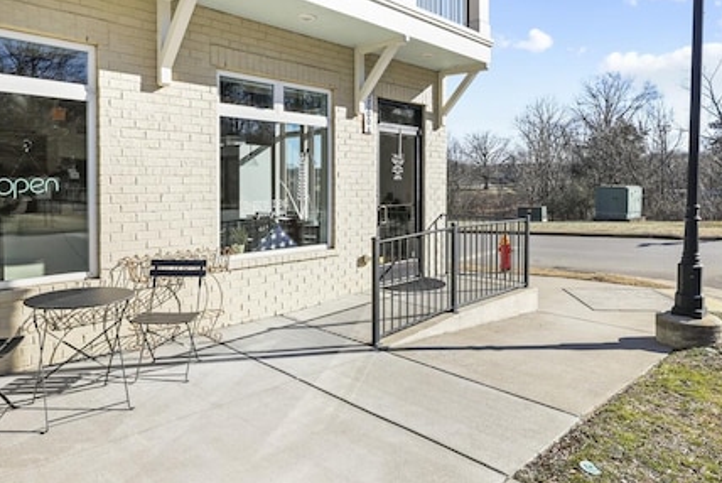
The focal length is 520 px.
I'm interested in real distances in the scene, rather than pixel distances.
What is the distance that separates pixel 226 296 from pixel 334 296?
5.49 ft

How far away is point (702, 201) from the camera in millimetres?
24892

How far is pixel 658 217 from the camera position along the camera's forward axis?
81.2ft

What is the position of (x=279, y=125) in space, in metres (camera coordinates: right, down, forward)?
(-1.01, -1.46, 6.52)

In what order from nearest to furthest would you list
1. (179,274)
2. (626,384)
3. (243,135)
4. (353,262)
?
(626,384) < (179,274) < (243,135) < (353,262)

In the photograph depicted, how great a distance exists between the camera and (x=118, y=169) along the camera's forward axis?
200 inches

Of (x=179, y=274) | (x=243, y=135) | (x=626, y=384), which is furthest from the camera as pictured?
(x=243, y=135)

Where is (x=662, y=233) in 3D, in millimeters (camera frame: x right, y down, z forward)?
(10123, -259, 16781)

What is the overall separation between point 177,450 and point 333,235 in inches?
159

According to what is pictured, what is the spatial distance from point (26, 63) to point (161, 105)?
3.69ft

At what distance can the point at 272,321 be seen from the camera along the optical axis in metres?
6.17

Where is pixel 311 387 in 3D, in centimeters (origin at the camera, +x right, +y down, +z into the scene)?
(-37, 112, 424)

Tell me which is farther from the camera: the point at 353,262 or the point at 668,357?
the point at 353,262

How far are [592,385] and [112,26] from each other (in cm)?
533

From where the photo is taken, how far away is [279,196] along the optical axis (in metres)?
6.68

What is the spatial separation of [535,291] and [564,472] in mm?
4230

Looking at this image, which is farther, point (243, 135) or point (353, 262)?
point (353, 262)

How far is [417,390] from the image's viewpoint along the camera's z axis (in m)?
4.14

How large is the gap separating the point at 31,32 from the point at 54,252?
192 centimetres

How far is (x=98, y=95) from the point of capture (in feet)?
16.2

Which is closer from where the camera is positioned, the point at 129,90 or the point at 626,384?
the point at 626,384

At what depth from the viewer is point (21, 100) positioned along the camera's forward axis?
4.67 m

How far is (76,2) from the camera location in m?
4.76
